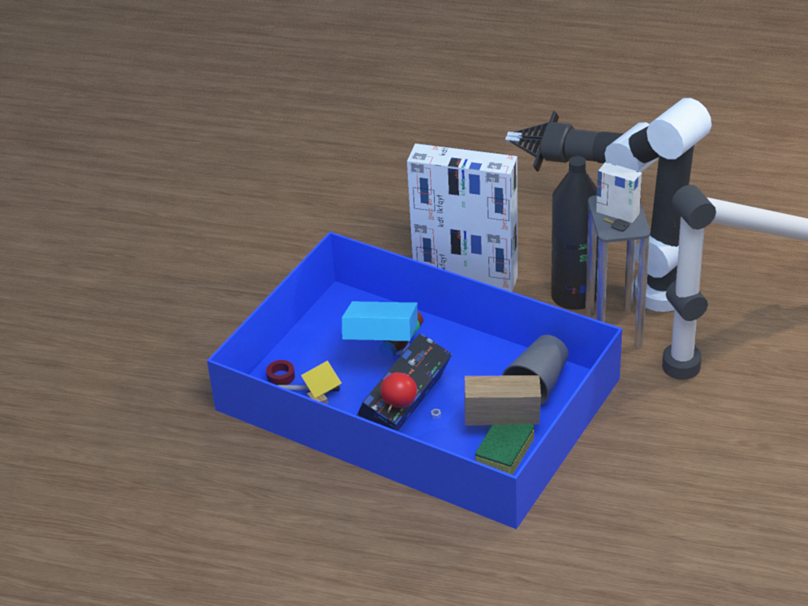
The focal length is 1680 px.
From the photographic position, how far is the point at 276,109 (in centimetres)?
368.4

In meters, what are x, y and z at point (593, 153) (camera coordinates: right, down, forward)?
(0.351, -0.277, 3.106)

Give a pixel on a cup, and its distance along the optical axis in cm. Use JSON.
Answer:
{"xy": [541, 363], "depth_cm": 290.2}

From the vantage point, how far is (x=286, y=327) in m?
3.111

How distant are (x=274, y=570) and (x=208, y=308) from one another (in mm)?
669

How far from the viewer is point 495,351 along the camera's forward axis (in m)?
3.054

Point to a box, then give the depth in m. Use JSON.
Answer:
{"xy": [619, 192], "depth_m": 2.866}

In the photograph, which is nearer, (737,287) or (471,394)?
(471,394)

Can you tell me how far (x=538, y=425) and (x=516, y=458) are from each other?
11.3cm

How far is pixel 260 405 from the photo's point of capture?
289.8 cm

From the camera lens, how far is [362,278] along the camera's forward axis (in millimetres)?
3181

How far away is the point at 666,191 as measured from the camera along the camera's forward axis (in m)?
2.955

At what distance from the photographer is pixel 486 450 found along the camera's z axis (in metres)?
2.821

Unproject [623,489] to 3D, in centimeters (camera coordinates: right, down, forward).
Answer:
(36.5, 31.0, 278.8)

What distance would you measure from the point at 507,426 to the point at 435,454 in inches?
7.42

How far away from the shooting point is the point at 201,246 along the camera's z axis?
3.332 meters

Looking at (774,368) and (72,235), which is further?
(72,235)

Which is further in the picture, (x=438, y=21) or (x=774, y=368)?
(x=438, y=21)

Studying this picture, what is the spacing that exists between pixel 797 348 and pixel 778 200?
0.436 metres
